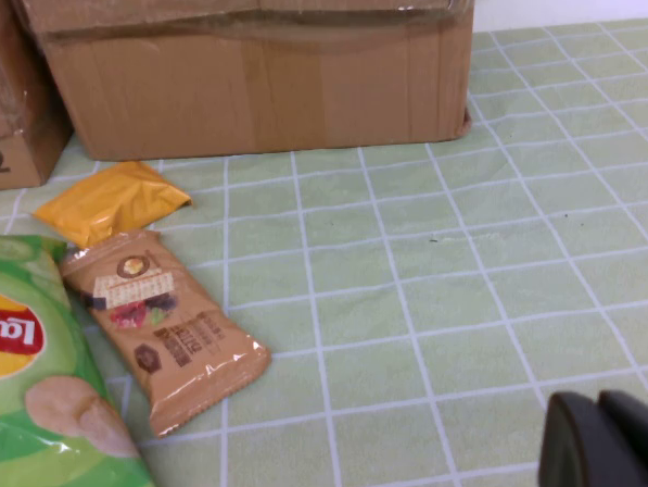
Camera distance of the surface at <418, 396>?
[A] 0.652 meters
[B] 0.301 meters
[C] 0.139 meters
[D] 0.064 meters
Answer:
[B]
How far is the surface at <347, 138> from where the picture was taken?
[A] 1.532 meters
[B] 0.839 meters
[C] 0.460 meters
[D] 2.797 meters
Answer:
[C]
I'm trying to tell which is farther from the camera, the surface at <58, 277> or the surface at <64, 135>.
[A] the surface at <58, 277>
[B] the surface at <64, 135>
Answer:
[B]
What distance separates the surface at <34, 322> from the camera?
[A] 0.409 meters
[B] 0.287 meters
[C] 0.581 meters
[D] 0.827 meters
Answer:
[B]
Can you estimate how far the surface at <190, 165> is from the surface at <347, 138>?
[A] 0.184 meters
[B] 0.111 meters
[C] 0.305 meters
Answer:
[B]
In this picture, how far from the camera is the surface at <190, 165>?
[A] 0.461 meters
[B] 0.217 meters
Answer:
[A]
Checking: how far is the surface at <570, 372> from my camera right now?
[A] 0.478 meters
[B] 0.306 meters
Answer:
[B]
